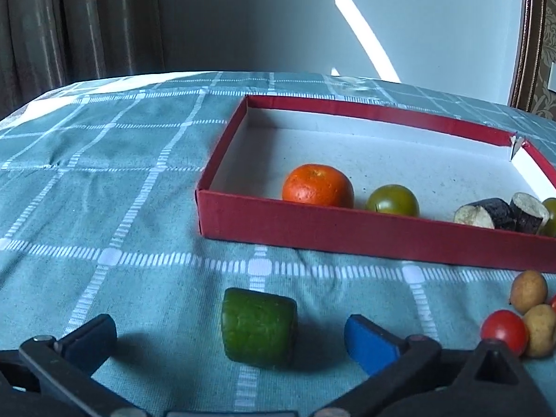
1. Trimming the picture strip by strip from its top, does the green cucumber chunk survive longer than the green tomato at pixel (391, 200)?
Yes.
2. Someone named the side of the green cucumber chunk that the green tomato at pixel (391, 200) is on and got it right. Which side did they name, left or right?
Right.
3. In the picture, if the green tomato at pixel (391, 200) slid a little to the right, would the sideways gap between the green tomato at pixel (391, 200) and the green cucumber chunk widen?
Yes.
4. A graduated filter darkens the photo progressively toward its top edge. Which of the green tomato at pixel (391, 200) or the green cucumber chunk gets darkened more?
The green tomato.
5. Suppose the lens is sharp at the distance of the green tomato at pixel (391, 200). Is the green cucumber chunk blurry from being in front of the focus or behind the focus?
In front of the focus.
